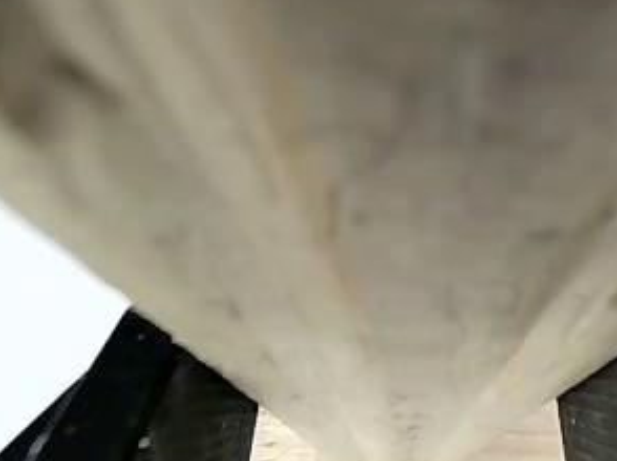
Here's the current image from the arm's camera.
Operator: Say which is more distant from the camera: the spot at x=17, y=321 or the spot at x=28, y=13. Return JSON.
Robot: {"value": "spot at x=17, y=321"}
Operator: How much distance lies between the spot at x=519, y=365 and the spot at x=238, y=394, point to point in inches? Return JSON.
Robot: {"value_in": 1.3}
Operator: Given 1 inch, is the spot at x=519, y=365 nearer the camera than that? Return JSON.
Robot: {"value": false}
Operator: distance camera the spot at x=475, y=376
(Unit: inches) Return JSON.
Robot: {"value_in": 2.6}
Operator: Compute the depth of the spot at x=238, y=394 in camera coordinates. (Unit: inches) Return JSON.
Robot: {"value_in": 3.1}
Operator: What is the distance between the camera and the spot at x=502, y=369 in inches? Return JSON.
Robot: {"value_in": 2.6}
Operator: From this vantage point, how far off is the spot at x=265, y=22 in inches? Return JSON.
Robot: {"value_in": 1.4}
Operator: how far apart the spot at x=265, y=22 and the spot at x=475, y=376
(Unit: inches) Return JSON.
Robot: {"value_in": 1.8}
